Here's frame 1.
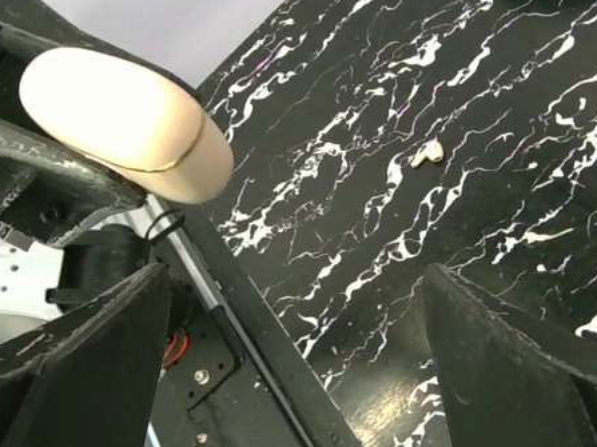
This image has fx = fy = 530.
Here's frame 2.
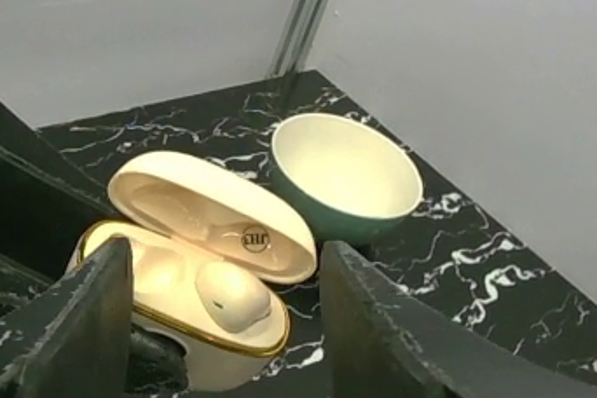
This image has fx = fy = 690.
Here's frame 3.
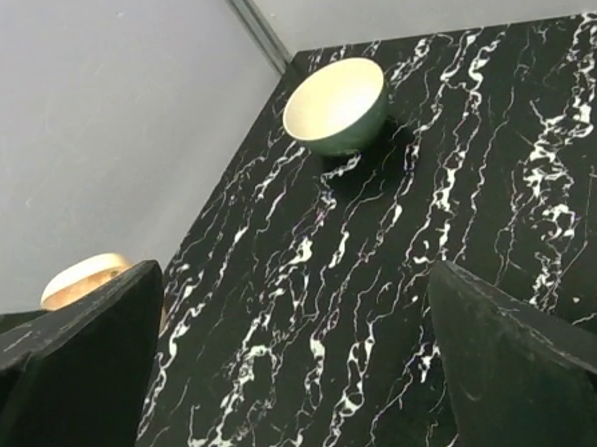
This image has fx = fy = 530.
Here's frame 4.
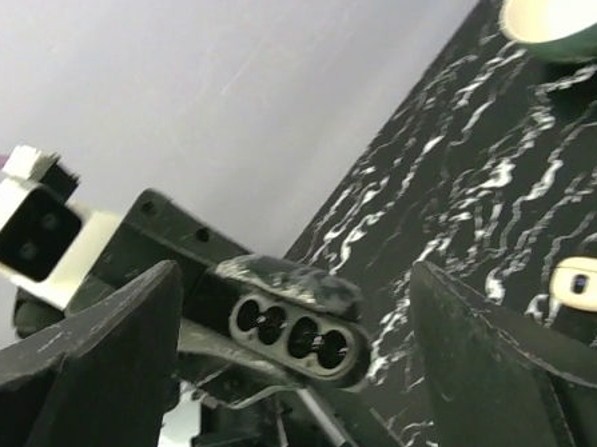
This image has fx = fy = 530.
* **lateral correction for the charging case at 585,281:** right 24.7 cm
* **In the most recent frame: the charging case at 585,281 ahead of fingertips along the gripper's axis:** 15.3 cm
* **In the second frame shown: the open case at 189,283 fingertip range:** 1.2 cm
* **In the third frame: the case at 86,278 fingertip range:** 15.2 cm
